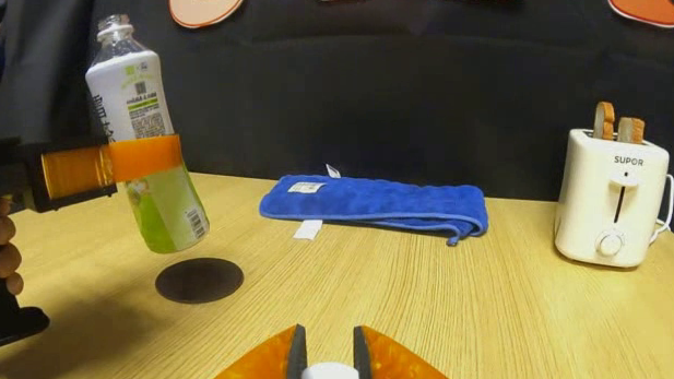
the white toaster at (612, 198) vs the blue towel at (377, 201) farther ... blue towel
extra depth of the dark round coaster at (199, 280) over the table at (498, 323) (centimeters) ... 7.4
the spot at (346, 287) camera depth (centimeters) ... 31.8
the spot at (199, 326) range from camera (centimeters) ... 25.0
